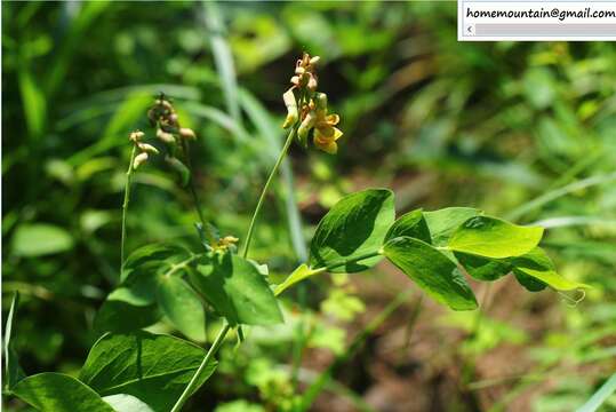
will need to grip the flower cluster at pixel (310, 108), how wide is it
Give it in inches. Digits only. 0.7
What's the end-to-end length of the green plant stem at pixel (266, 188)? Give it in inches. Digits only. 2.4
What's the z-distance of the green leaf at pixel (494, 238) from the camera? Give it in inches. Digits only. 19.8
How far off is the dark green leaf at pixel (431, 271) from whoever took this picture? Give it in inches. Digits only. 19.9
Compute the real length of the flower cluster at pixel (310, 108). Give it in inches. Digits only. 1.5
Find the distance between the flower cluster at pixel (310, 108) and the green plant stem at pixel (266, 188). Give it in inches. Digits only. 1.5
Give me a length estimate for the dark green leaf at pixel (431, 271). Give it in inches. Digits only. 1.8
